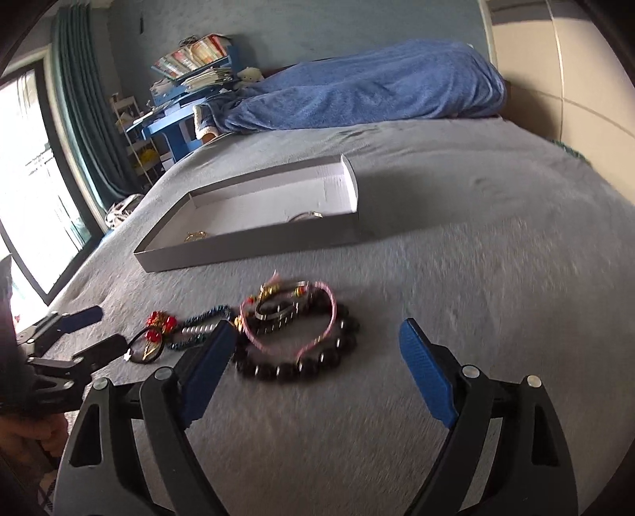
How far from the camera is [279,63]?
1.32 meters

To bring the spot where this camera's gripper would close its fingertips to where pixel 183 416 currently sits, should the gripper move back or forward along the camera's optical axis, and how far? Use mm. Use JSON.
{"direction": "back", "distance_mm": 73}

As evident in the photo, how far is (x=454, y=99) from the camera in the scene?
64.2 cm

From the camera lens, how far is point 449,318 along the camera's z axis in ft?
0.51

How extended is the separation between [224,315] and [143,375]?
3.93 inches

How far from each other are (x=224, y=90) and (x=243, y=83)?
12.14 inches

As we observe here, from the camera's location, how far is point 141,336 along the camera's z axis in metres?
0.20

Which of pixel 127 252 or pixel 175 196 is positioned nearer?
pixel 127 252

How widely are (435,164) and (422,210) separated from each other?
0.597ft

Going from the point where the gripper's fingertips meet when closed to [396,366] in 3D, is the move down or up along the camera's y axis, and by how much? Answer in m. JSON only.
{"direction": "down", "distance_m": 0.031}

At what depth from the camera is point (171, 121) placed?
1.26m

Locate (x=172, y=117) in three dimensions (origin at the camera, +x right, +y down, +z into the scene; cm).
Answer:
(-95.5, -96.3, 123.6)

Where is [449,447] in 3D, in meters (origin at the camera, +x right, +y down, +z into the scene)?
(0.033, 0.045, 0.039)

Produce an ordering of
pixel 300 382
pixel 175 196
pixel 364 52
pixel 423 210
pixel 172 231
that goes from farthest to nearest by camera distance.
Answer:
pixel 364 52
pixel 175 196
pixel 172 231
pixel 423 210
pixel 300 382

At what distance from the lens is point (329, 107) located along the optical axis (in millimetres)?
838

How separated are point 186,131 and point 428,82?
192.4 centimetres

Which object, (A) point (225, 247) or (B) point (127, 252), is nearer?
(A) point (225, 247)

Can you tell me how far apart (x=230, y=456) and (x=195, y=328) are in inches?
4.50

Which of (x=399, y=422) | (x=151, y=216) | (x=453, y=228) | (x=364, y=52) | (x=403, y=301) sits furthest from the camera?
(x=364, y=52)

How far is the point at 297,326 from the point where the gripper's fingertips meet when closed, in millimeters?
55

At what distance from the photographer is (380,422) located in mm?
113

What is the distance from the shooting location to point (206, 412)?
132 mm

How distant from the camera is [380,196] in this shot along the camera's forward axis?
311 millimetres

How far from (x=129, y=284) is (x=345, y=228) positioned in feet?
1.01

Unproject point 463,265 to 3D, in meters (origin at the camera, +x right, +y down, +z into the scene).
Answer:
(0.132, 0.005, 0.188)

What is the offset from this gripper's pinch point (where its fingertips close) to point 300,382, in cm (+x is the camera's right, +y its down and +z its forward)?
(-1.0, 4.2, 1.4)

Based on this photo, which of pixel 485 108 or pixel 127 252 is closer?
pixel 127 252
